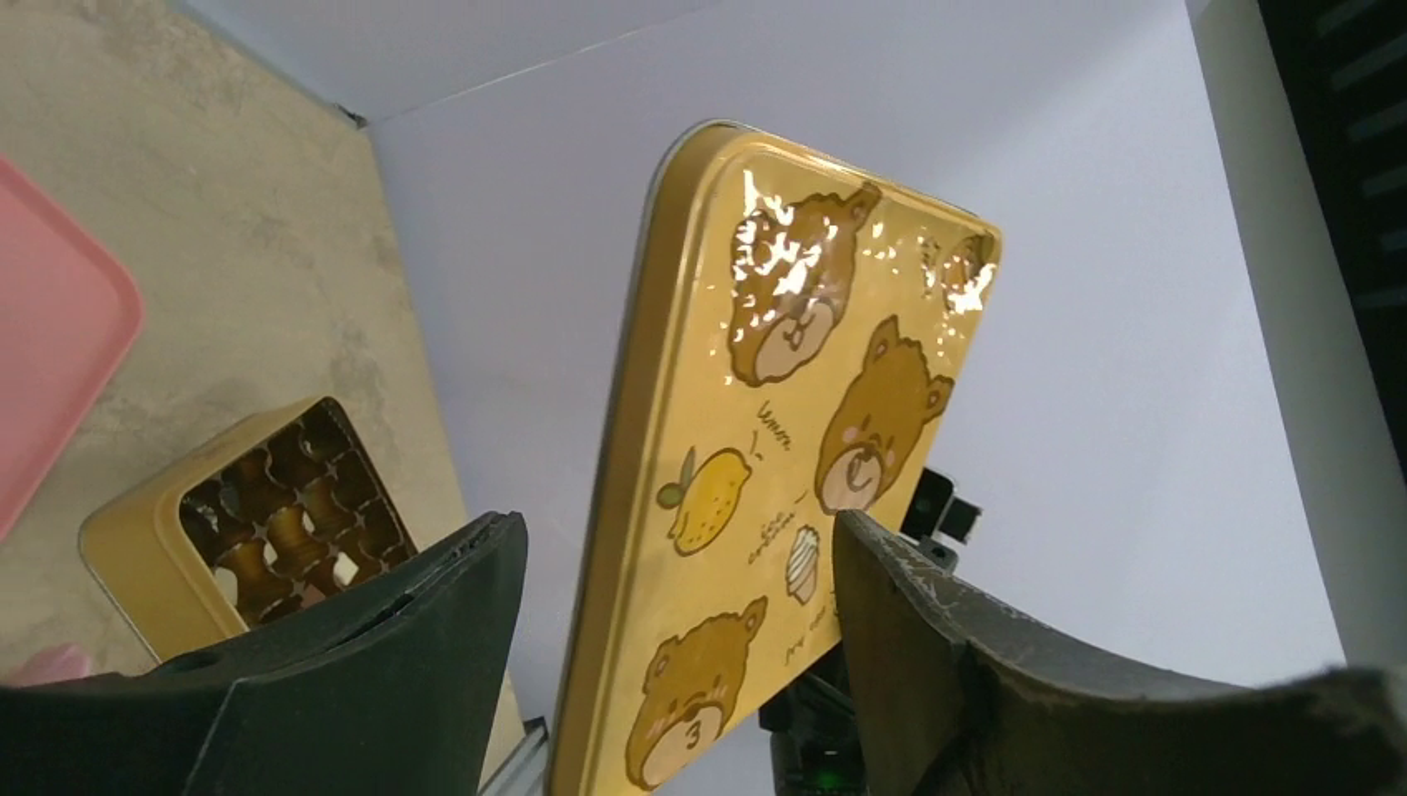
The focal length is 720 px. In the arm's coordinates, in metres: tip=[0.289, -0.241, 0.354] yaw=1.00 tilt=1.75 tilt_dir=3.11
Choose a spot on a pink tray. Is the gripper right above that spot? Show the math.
Pink tray: at (70, 299)
Going straight down, the gripper lands: left of the picture
Gap right in the picture ≈ -0.130 m, ignoring height (the point only appears right of the landing spot because of the viewpoint)
Gap up in the picture ≈ 0.267 m
Picture right, in the arm's axes = (cos(yaw), sin(yaw)) = (cos(1.00), sin(1.00)) = (0.540, 0.841)
Picture up, in the arm's axes = (-sin(yaw), cos(yaw)) = (-0.841, 0.540)
Move = gap right × picture right + gap up × picture up = -0.130 × (0.540, 0.841) + 0.267 × (-0.841, 0.540) = (-0.295, 0.035) m
Goal = tip + move = (0.289, -0.241) + (-0.295, 0.035) = (-0.006, -0.206) m
Distance to move = √((-0.295)² + 0.035²) = 0.297 m
Lined up (within 0.02 m)? 0.297 ≥ 0.02, so no
